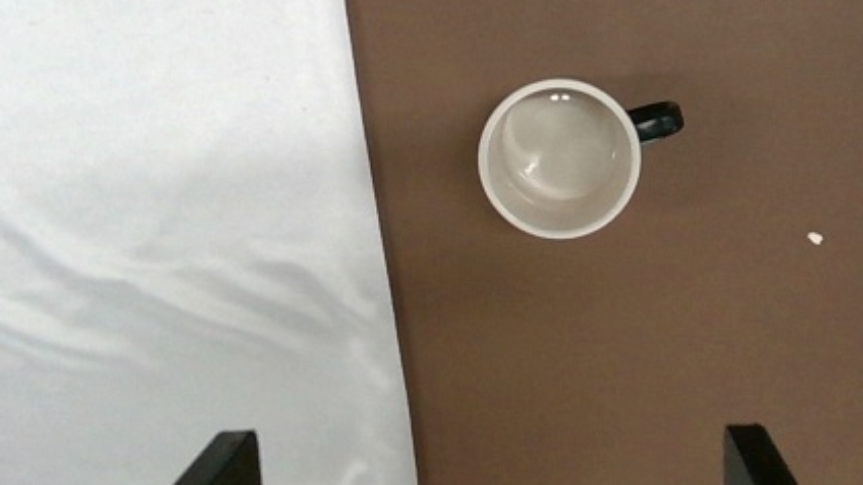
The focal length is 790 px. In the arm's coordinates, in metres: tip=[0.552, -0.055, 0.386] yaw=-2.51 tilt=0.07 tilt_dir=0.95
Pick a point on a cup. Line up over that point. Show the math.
Cup: pixel (562, 143)
Going straight down, the gripper lands at: (562, 160)
Error right in the image ≈ 0.000 m
Error up in the image ≈ 0.012 m
Image right, in the arm's axes = (cos(yaw), sin(yaw)) = (cos(-2.51), sin(-2.51)) = (-0.807, -0.590)
Image up, in the arm's axes = (-sin(yaw), cos(yaw)) = (0.590, -0.807)
Move = error right * image right + error up * image up = 0.000 * (-0.807, -0.590) + 0.012 * (0.590, -0.807) = (0.007, -0.010) m
Goal = tip + move = (0.552, -0.055) + (0.007, -0.010) = (0.559, -0.065) m
Distance to move = sqrt(0.007^2 + (-0.010)^2) = 0.012 m
Lined up before moving (within 0.02 m)? 0.012 < 0.02, so yes
